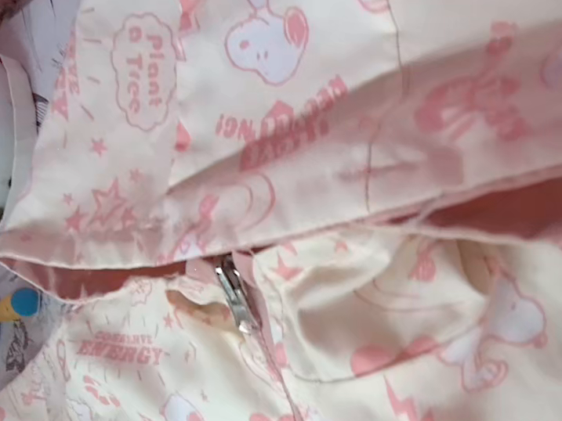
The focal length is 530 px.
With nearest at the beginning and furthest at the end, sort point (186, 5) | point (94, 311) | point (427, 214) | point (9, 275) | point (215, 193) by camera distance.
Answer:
point (427, 214), point (215, 193), point (186, 5), point (94, 311), point (9, 275)

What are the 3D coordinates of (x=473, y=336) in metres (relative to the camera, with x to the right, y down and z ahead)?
(0.062, 0.038, 0.160)

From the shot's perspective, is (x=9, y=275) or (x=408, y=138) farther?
(x=9, y=275)

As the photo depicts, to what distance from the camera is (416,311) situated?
16.7 centimetres

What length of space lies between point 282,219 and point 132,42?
0.129 meters

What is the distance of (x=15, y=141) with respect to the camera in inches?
20.89

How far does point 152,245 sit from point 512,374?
144 mm

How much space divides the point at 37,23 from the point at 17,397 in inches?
12.30

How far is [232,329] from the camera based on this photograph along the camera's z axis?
27.0 centimetres

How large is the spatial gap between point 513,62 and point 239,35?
11.0 centimetres

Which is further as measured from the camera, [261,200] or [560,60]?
[261,200]

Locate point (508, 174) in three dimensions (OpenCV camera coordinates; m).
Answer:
(0.058, -0.008, 0.132)

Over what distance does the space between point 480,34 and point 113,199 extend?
0.555 ft

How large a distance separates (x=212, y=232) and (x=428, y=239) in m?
0.076

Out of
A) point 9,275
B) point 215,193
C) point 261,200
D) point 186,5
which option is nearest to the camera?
point 261,200

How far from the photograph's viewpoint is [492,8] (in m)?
0.177

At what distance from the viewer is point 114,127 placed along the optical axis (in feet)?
0.862

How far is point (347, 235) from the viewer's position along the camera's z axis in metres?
0.174

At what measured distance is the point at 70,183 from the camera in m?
0.272

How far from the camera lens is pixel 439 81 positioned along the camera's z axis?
0.176 metres

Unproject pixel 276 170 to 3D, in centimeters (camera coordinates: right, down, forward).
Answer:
(-0.1, -1.1, 18.3)

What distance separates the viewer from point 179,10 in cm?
24.6
